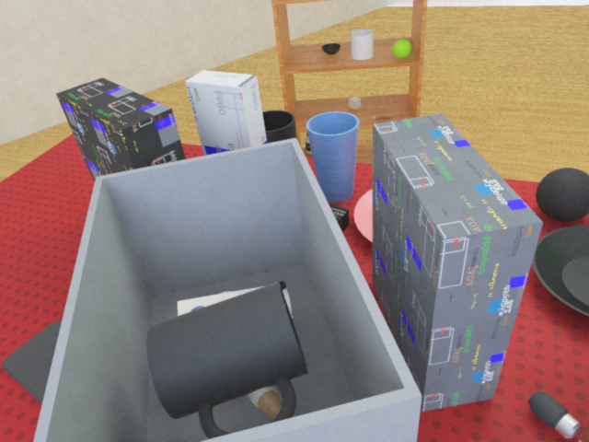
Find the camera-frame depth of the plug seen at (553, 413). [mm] 379
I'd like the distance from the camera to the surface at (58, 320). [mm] 531
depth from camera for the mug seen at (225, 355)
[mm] 324
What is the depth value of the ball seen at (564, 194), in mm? 549
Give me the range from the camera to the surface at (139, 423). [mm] 403
